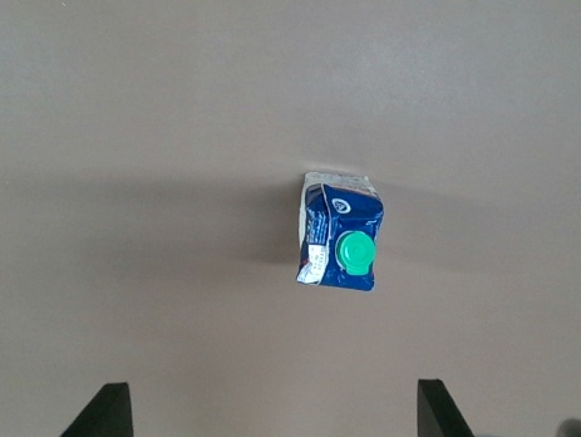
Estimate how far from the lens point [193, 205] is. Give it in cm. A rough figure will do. 60 cm
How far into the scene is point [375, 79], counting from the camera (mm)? 556 mm
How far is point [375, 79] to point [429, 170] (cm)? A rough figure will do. 12 cm
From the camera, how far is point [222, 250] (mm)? 606 mm
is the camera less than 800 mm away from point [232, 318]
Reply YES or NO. YES
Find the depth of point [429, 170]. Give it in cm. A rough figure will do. 57 cm
